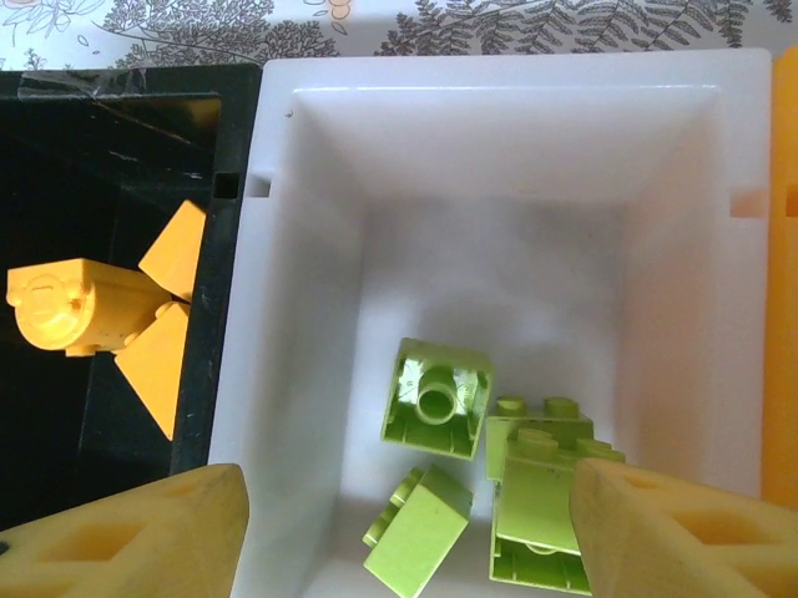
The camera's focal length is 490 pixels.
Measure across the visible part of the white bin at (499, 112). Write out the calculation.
Physical size ≈ 11.9 cm
Opposite edges: (227, 323), (763, 323)
Size in the image = 763 - 227 = 536 px
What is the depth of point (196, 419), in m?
0.120
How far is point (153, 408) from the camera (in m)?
0.170
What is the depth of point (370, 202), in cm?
19.1
